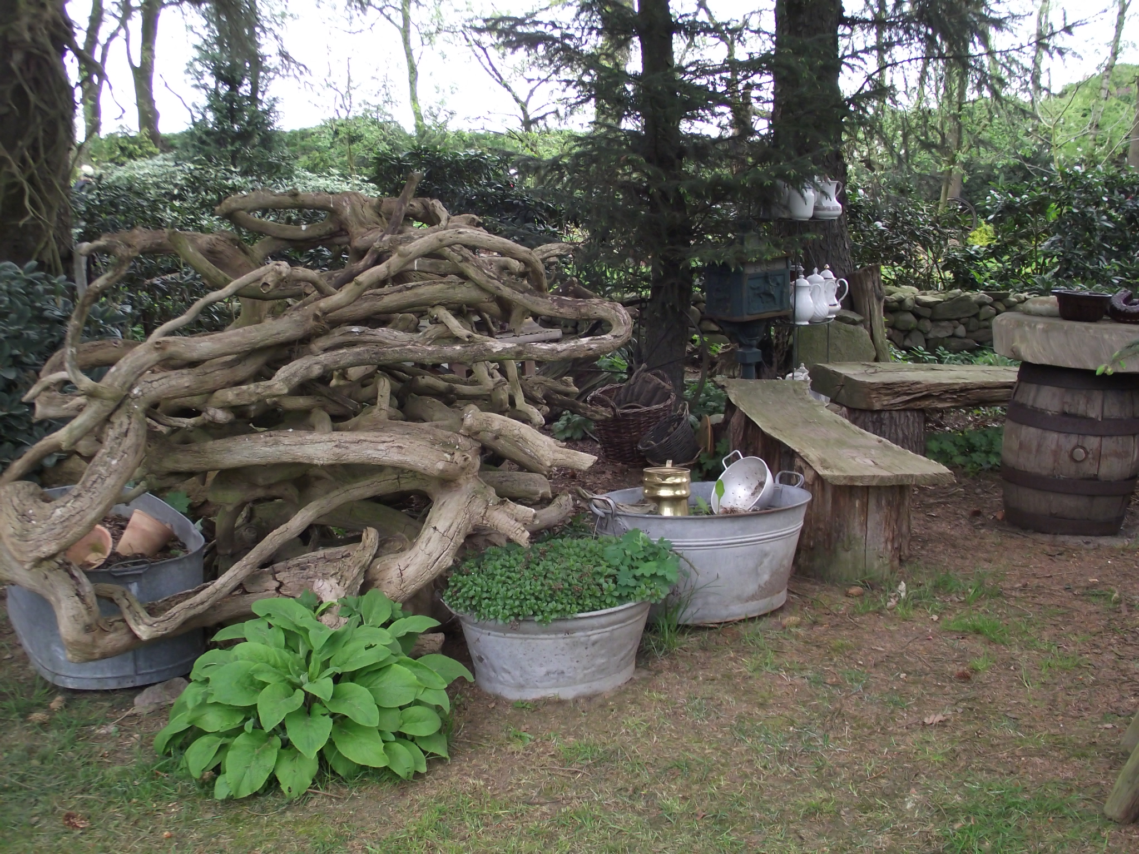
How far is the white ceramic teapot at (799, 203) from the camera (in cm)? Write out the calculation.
Edges: (807, 184), (807, 220)
Real size ≈ 25.1 cm
Apparent size = 220 − 184 = 36 px
Focal length ≈ 910 px
Depth = focal length × real size ÷ apparent size = 910 × 25.1 ÷ 36 = 634.5 cm
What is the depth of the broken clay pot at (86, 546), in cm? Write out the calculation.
Edges: (71, 562), (109, 531)
Real size ≈ 18.9 cm
Apparent size = √((109 − 71)² + (562 − 531)²) = 49 px
Depth = focal length × real size ÷ apparent size = 910 × 18.9 ÷ 49 = 351.0 cm
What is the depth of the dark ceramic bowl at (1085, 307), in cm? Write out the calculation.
Edges: (1051, 292), (1110, 296)
Real size ≈ 32.8 cm
Apparent size = √((1110 − 1051)² + (296 − 292)²) = 59 px
Depth = focal length × real size ÷ apparent size = 910 × 32.8 ÷ 59 = 505.9 cm
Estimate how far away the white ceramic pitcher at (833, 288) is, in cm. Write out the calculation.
Edges: (825, 264), (834, 318)
Real size ≈ 39.5 cm
Apparent size = √((834 − 825)² + (318 − 264)²) = 55 px
Depth = focal length × real size ÷ apparent size = 910 × 39.5 ÷ 55 = 653.5 cm
